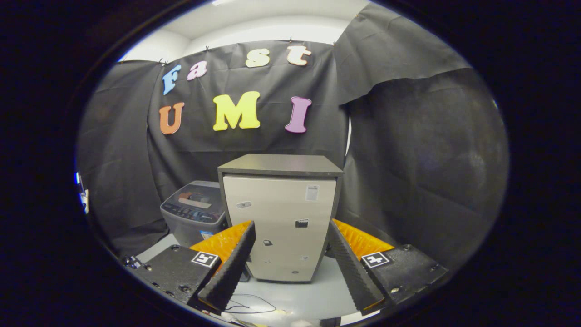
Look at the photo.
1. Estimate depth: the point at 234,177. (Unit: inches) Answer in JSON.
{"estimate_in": 16.8}
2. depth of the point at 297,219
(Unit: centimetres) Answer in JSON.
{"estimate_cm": 47.1}
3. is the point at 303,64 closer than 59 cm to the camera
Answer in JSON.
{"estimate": false}
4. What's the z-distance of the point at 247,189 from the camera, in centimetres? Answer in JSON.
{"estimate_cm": 43.6}
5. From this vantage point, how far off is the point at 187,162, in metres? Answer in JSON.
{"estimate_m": 0.984}
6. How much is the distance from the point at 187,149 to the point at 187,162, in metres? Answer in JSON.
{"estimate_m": 0.128}
